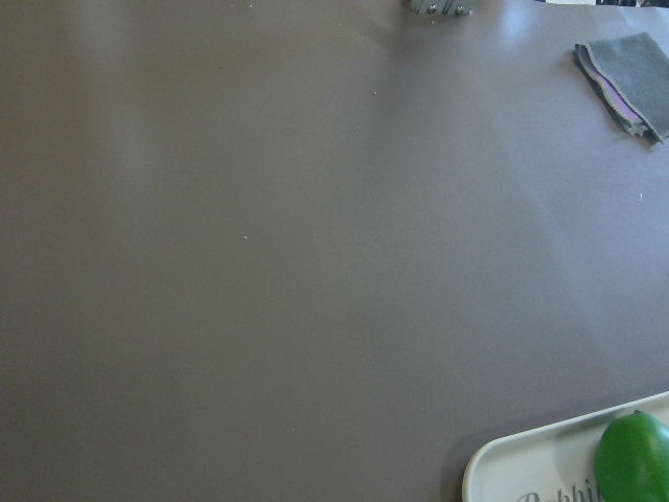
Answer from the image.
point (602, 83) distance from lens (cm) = 50.6
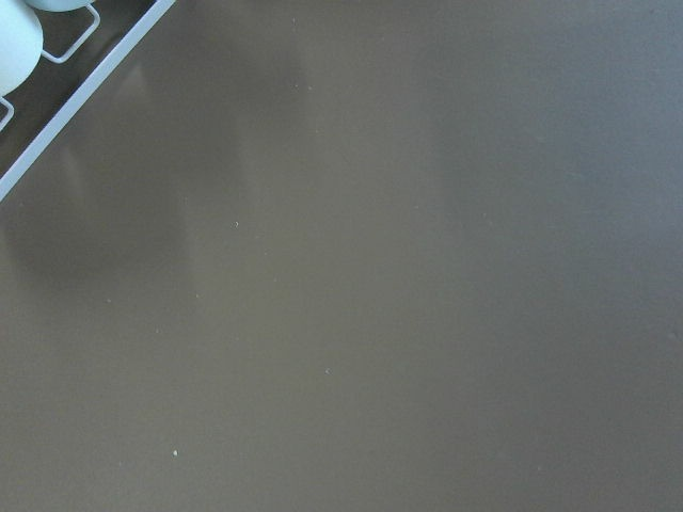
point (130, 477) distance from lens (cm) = 33.2
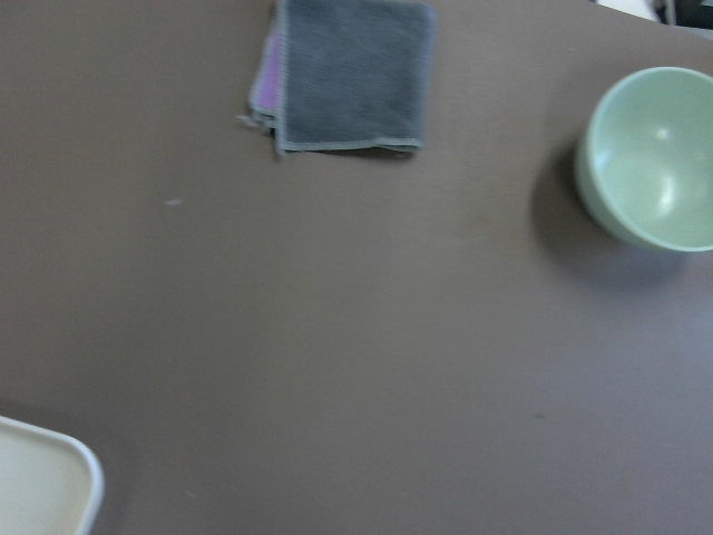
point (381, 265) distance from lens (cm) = 37.1
